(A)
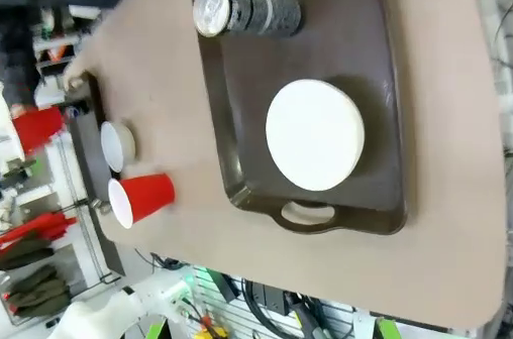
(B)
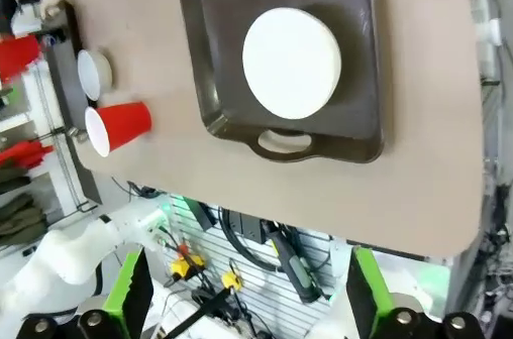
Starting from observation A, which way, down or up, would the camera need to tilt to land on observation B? Down.
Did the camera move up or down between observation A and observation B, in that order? Down.
